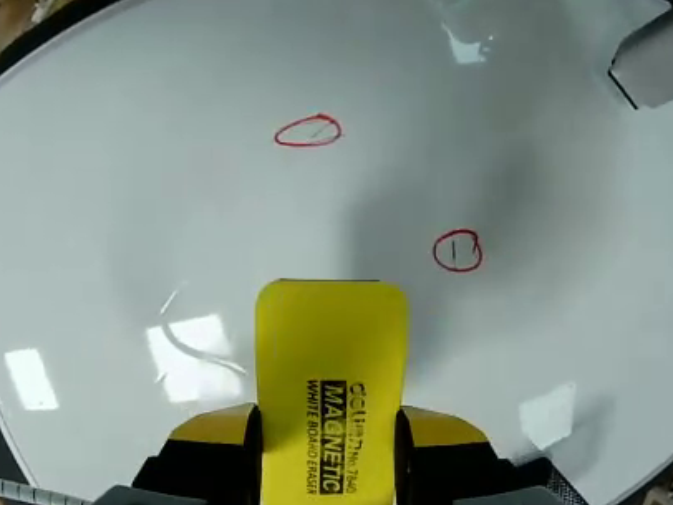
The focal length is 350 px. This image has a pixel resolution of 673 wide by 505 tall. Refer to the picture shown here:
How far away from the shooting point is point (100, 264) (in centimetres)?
19.6

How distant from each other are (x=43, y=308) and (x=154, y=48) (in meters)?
0.210

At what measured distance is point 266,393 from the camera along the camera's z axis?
10.1cm

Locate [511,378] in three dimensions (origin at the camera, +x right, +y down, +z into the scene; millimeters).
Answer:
(122, 86, 210)

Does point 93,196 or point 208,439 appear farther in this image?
point 93,196

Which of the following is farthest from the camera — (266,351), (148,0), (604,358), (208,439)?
(604,358)

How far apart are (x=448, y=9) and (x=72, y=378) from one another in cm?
38.9

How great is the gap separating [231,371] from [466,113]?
0.220m

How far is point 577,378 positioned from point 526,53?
246 millimetres

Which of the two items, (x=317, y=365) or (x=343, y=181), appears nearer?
(x=317, y=365)

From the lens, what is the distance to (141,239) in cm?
19.6

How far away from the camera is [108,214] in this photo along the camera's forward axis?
19.4 centimetres

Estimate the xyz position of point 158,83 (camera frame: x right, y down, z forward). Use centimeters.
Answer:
(-11.7, -11.2, 19.0)

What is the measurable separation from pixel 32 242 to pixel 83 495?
0.805ft

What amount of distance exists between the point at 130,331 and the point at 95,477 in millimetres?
167

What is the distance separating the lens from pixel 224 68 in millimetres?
191

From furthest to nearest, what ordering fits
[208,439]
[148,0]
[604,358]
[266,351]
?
1. [604,358]
2. [148,0]
3. [266,351]
4. [208,439]

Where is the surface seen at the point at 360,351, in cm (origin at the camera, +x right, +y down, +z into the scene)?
(0.8, 3.1, 10.6)

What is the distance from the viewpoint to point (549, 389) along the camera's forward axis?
0.212m

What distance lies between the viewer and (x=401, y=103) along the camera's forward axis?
0.196 m

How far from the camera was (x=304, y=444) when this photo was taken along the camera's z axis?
9.8 cm

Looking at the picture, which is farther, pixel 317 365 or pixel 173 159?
pixel 173 159

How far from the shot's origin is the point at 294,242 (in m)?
0.199
